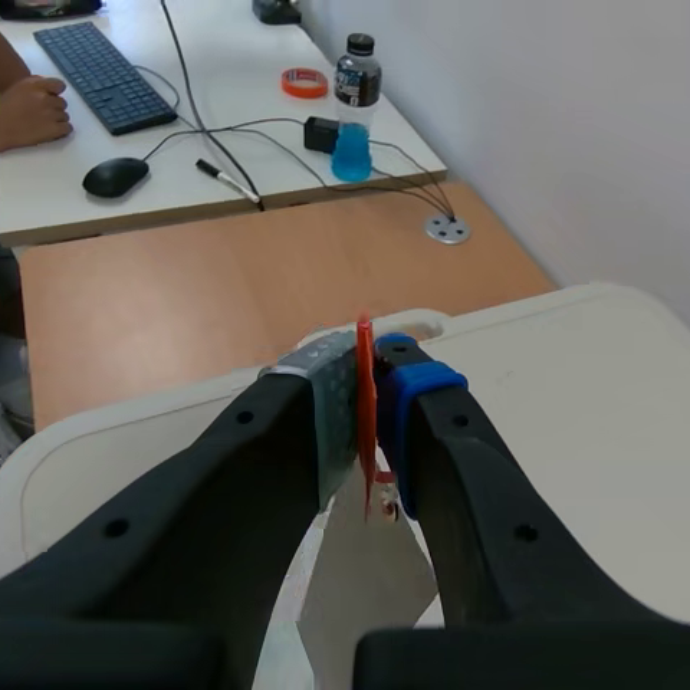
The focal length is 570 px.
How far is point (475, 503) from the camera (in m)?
0.071
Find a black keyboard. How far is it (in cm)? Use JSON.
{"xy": [97, 71], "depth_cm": 102.0}
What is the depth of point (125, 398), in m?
0.628
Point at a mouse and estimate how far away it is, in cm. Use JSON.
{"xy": [114, 178], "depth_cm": 81.7}
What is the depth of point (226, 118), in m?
1.005
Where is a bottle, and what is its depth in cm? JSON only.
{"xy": [360, 72], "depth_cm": 81.2}
